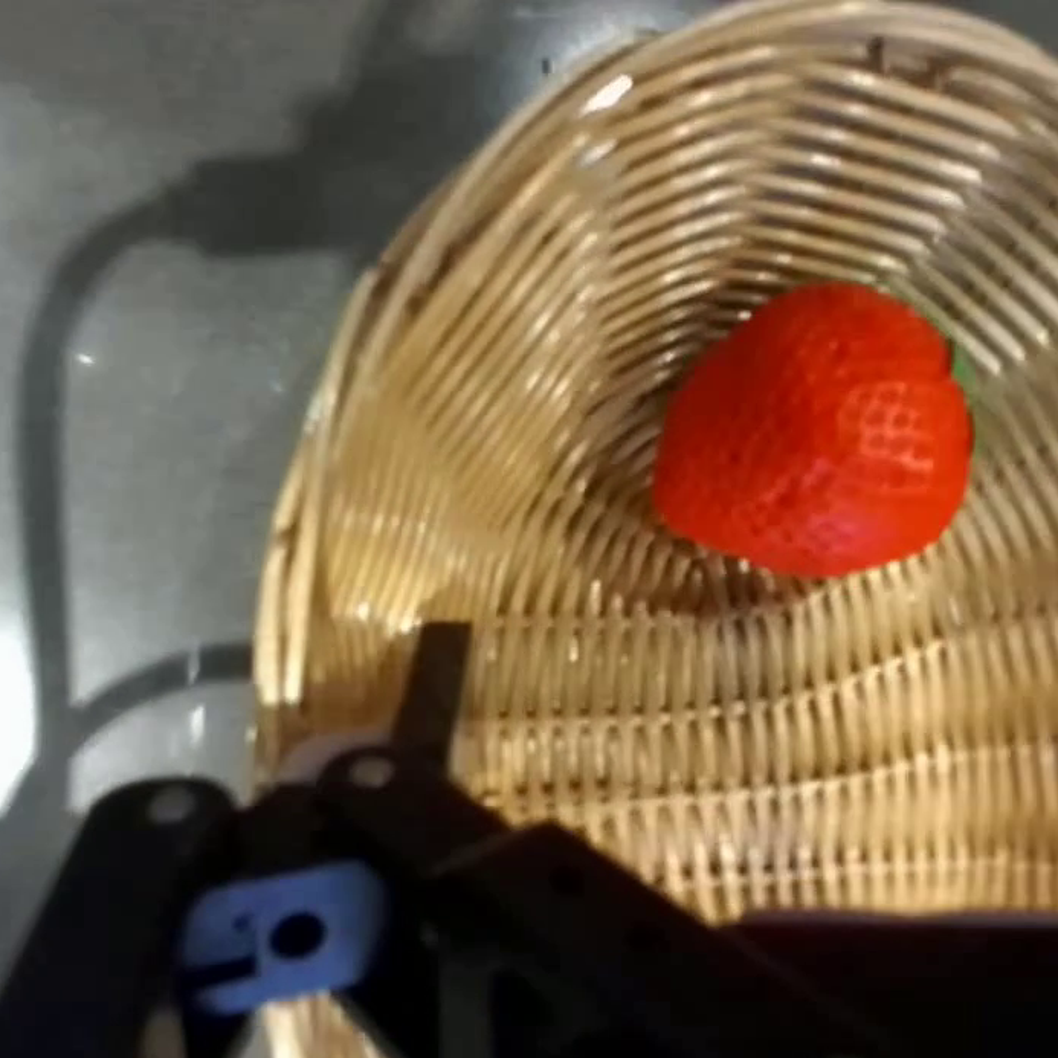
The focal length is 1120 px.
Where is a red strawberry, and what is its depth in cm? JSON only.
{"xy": [812, 452], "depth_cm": 15.9}
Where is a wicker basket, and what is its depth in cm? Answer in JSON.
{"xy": [787, 735], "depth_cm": 20.4}
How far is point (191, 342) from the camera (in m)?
0.180
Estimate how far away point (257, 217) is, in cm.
18.1
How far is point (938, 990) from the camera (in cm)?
8.8
